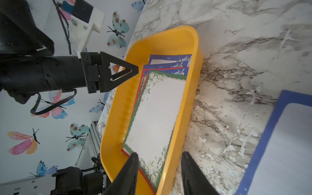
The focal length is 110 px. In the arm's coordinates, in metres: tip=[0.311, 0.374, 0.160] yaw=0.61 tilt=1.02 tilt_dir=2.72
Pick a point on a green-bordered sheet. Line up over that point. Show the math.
Green-bordered sheet: at (156, 114)
Spot straight below the gripper: (210, 149)
Gap right in the picture ≈ -0.125 m
Gap up in the picture ≈ 0.076 m
Picture right, in the arm's axes = (cos(yaw), sin(yaw)) = (cos(0.61), sin(0.61)) = (0.820, 0.573)
Picture up, in the arm's axes = (-sin(yaw), cos(yaw)) = (-0.573, 0.820)
Move = gap right × picture right + gap up × picture up = -0.125 × (0.820, 0.573) + 0.076 × (-0.573, 0.820) = (-0.146, -0.009) m
Goal = tip + move = (0.311, 0.374) + (-0.146, -0.009) = (0.165, 0.365) m
Distance to move = √((-0.146)² + (-0.009)²) = 0.146 m
Lined up before the move (within 0.02 m)? 0.146 ≥ 0.02, so no
